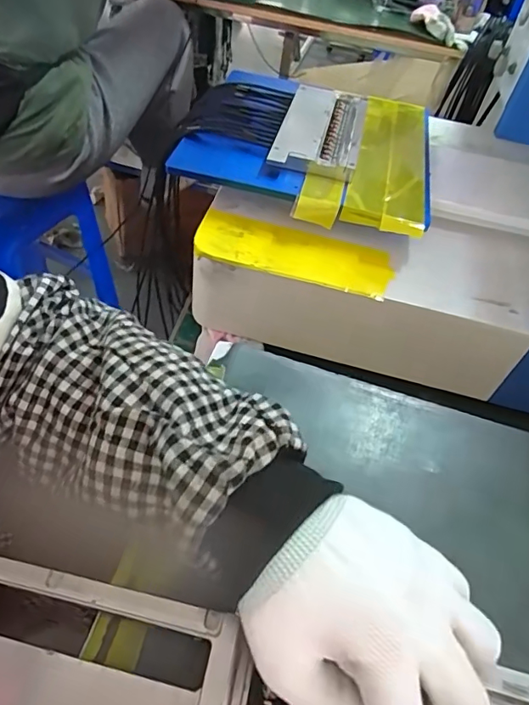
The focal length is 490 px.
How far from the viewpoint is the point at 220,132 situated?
0.546m

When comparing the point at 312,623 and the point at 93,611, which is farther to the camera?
the point at 93,611

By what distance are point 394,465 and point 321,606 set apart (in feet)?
0.469

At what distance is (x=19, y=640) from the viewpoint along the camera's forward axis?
0.795 feet

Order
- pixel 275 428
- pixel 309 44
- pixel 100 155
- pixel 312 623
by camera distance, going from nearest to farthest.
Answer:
pixel 312 623 → pixel 275 428 → pixel 100 155 → pixel 309 44

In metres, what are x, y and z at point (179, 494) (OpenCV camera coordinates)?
(-0.035, 0.057, 0.207)

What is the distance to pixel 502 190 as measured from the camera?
1.878 ft

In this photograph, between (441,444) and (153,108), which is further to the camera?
(153,108)

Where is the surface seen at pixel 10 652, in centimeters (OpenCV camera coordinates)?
(-11.9, 13.8, 24.0)

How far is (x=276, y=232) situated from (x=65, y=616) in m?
0.401

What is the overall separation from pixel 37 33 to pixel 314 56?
2099mm

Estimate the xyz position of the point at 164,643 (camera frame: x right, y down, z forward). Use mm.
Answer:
(-48, 134, 243)

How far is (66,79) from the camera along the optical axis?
2.255 feet

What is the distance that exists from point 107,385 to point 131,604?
0.107m

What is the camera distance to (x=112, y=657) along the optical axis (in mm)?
240

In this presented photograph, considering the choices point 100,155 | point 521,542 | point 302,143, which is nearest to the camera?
point 521,542

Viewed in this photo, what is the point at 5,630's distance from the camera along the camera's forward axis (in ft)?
0.802

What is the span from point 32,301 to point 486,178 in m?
0.540

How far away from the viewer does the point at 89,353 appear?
273mm

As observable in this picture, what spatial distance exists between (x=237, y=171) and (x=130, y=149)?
0.861 meters

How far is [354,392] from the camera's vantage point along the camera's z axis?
351 mm

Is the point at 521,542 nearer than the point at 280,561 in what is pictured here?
No

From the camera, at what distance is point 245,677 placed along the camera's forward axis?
0.239 m
